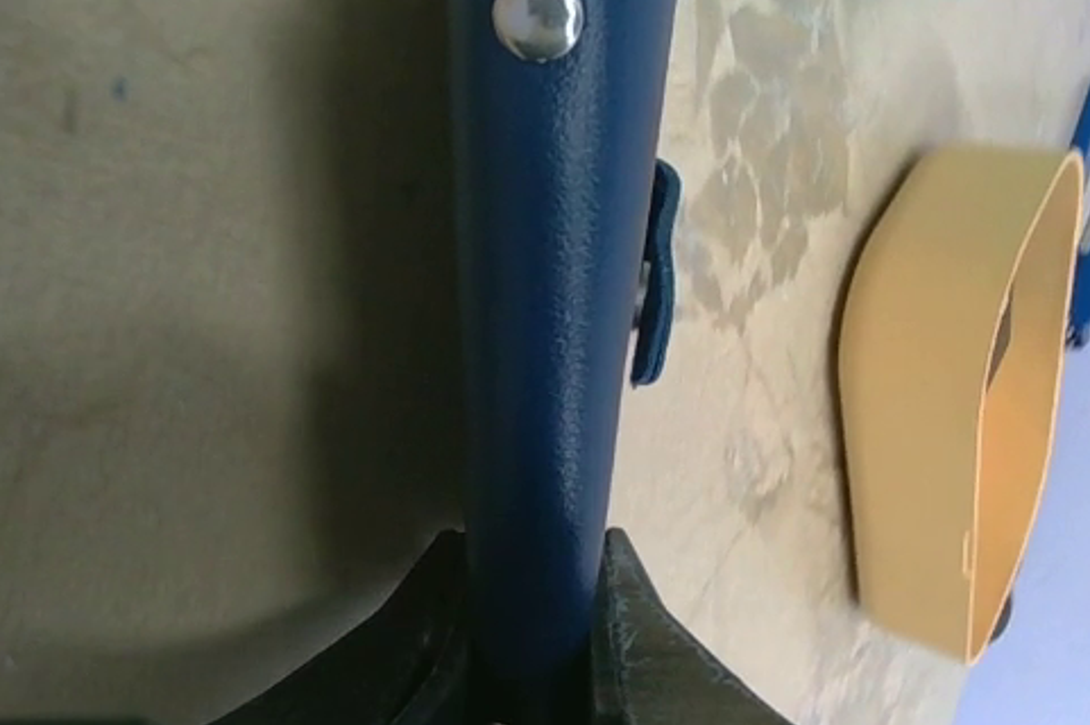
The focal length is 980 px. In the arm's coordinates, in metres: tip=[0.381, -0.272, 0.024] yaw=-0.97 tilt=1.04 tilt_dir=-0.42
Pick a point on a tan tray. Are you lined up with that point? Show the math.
Tan tray: pixel (966, 270)
Where the gripper would land if lowered straight down: (465, 520)
Gap right in the picture ≈ 0.151 m
Gap up in the picture ≈ 0.015 m
Picture right, in the arm's axes = (cos(yaw), sin(yaw)) = (cos(-0.97), sin(-0.97)) = (0.565, -0.825)
Picture up, in the arm's axes = (-sin(yaw), cos(yaw)) = (0.825, 0.565)
Move = gap right · picture right + gap up · picture up = 0.151 · (0.565, -0.825) + 0.015 · (0.825, 0.565) = (0.098, -0.116) m
Goal = tip + move = (0.381, -0.272) + (0.098, -0.116) = (0.479, -0.388) m
Length of the move = √(0.098² + (-0.116)²) = 0.152 m
Lined up (within 0.02 m)? 0.152 ≥ 0.02, so no
